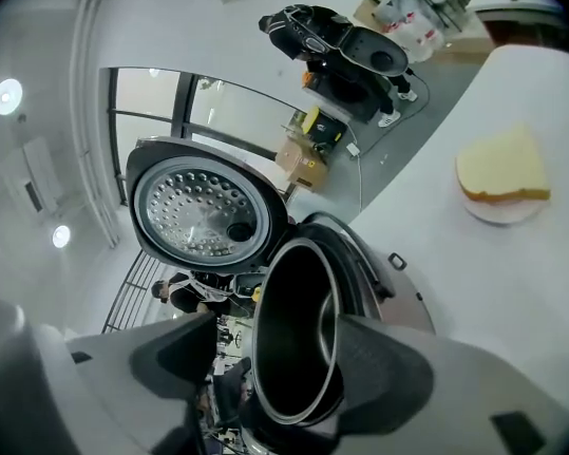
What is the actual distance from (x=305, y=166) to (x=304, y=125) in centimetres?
71.5

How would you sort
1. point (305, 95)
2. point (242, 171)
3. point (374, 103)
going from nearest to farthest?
1. point (242, 171)
2. point (374, 103)
3. point (305, 95)

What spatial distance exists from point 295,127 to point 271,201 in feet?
9.210

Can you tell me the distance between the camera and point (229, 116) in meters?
2.377

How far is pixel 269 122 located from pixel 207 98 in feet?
3.768

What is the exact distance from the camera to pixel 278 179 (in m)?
3.294

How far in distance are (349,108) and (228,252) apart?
208.9cm

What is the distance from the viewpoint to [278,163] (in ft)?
8.768

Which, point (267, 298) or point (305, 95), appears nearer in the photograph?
point (267, 298)

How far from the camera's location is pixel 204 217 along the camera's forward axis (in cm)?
25.7

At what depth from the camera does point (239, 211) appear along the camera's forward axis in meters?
0.255

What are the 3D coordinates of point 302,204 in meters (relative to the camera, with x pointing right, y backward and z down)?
(0.318, -2.807, -0.413)

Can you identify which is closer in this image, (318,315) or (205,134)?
(318,315)

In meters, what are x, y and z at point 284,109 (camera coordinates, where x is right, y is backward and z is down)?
(0.016, -2.339, -1.968)

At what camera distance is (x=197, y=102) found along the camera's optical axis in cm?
214.3

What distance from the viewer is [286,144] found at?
2.456 metres

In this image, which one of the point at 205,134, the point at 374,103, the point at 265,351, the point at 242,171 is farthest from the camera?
the point at 205,134

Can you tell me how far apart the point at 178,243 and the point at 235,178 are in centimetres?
19.0

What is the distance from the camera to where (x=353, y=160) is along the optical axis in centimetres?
174.5

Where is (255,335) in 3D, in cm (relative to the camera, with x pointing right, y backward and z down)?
(-5.4, -26.6, 20.8)

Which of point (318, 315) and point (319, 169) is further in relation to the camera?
point (319, 169)

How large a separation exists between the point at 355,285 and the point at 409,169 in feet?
1.027

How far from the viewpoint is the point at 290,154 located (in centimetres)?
239.3
